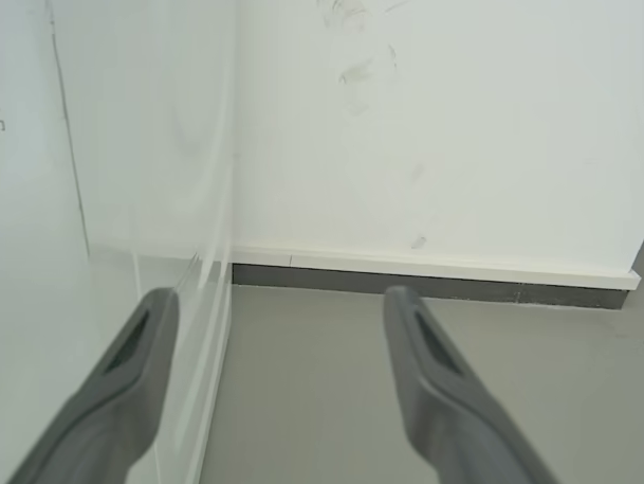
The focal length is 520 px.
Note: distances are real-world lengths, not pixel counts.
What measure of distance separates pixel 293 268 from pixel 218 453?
1.224ft

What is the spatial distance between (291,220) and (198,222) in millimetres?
416

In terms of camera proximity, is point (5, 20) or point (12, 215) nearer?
point (5, 20)

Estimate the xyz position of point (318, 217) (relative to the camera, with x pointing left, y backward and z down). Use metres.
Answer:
(0.007, -0.861, -0.040)

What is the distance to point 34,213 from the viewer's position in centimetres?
18.2

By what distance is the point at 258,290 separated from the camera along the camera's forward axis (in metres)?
0.918

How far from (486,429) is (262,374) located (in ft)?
2.257

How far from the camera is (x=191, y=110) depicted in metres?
0.400

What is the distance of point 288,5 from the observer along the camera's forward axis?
718mm

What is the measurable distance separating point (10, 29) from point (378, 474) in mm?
583

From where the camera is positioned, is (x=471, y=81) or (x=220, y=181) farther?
(x=471, y=81)

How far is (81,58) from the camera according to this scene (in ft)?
0.595

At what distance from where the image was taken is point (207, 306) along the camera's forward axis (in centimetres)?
53.3

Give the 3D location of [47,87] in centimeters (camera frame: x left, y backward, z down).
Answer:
(8.9, -16.4, -5.0)

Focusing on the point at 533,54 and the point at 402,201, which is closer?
the point at 533,54

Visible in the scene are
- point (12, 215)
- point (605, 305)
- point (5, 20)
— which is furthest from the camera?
point (605, 305)

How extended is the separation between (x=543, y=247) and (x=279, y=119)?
47.1cm

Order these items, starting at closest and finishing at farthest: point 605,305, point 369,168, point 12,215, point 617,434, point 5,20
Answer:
point 5,20 → point 12,215 → point 617,434 → point 369,168 → point 605,305

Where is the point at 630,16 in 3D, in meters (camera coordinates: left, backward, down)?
(-0.399, -0.725, -0.292)

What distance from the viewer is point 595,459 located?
654 mm

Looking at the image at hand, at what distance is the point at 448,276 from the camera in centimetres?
89.0

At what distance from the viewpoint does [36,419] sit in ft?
0.770

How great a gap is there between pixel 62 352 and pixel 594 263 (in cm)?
88.3
